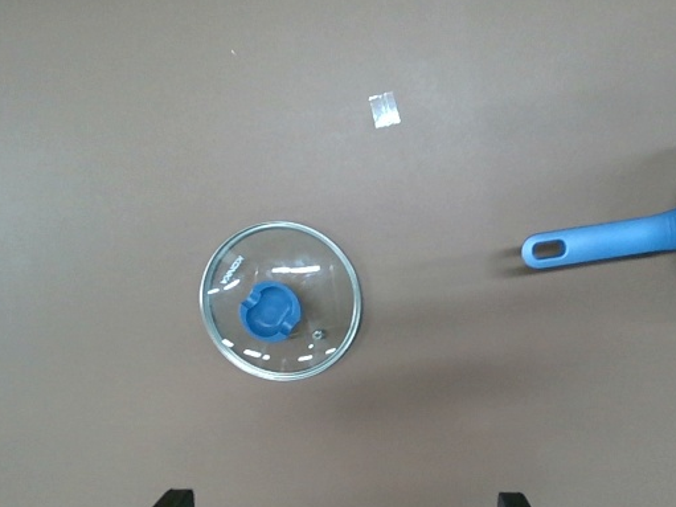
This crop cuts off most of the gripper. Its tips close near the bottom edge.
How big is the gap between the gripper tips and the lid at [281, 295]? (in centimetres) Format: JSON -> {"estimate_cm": 35.6}
